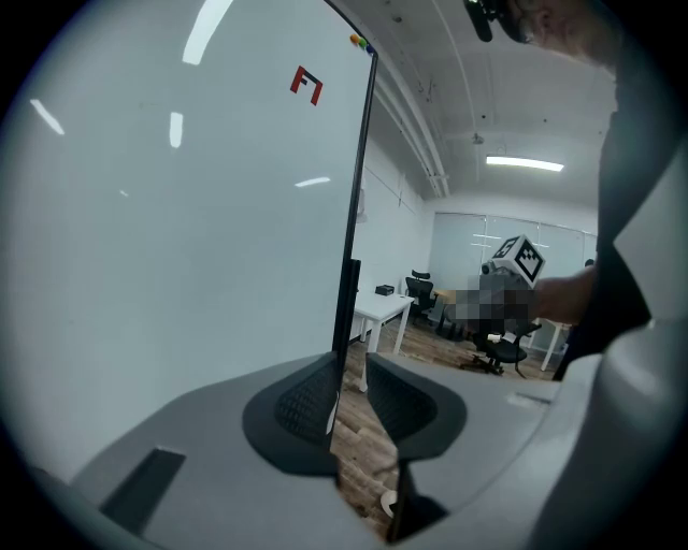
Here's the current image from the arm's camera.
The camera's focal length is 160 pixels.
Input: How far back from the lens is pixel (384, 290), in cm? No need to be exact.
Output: Estimated at 181 cm.
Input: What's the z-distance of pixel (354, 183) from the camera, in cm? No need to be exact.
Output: The camera is 26 cm from pixel (354, 183).
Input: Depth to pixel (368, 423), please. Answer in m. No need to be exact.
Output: Its depth is about 0.94 m.
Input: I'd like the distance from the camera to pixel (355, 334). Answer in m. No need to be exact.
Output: 2.10 m or so.
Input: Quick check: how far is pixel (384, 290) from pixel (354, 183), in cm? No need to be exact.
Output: Just about 164 cm.
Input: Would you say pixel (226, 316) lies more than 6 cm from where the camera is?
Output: yes
